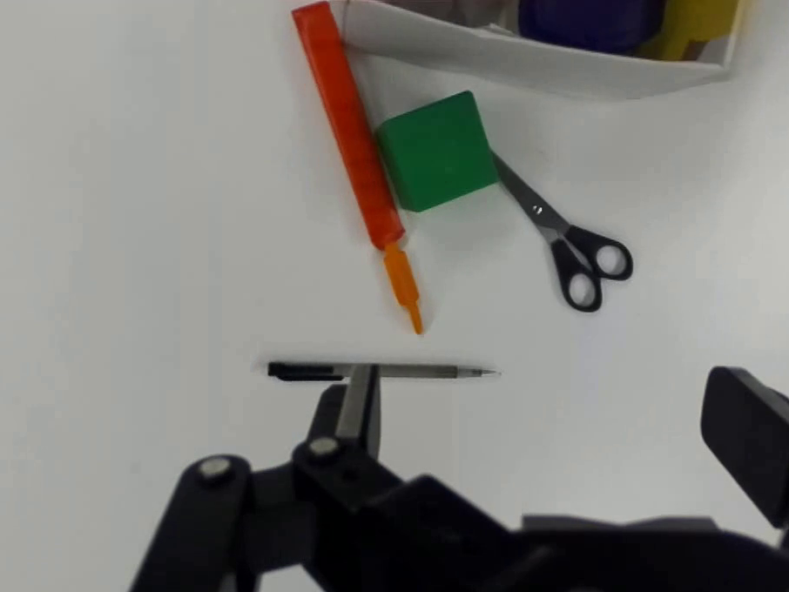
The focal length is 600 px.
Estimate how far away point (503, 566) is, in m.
0.08
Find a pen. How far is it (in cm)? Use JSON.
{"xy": [289, 371], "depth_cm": 37.1}
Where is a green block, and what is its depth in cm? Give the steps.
Pixel: (433, 142)
Edges: (420, 108), (454, 199)
Size in the image = √((454 − 420)² + (199 − 108)²) = 97 px
Real size ≈ 5.0 cm
Distance = focal length × real size / size in the image = 600 × 5.0 / 97 = 30.9 cm
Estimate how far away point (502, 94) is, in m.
0.36
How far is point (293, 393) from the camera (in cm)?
37.9
